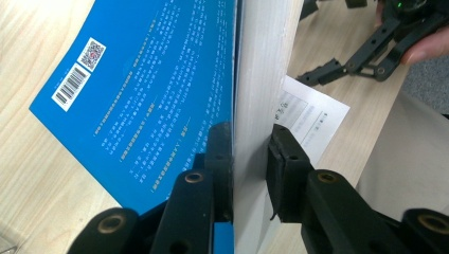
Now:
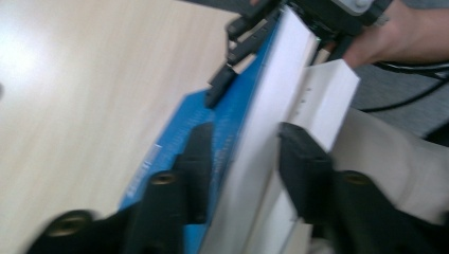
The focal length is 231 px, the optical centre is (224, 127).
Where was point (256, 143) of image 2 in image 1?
moved
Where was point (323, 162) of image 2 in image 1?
on the gripper
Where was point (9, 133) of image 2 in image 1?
out of view
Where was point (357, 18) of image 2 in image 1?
moved
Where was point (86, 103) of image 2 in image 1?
[85, 12]
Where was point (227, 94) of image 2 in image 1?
moved
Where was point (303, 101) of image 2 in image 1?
moved
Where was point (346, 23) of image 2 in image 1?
moved
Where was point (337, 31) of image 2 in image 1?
moved
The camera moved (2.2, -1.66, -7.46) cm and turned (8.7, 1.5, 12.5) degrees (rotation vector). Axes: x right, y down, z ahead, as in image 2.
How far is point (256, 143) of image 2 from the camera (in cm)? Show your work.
In image 1: it moved, so can't triangulate
Estimated depth ~ 13.1 cm
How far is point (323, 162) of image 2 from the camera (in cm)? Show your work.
In image 1: it moves with the camera, so can't triangulate
Estimated depth ~ 7.3 cm
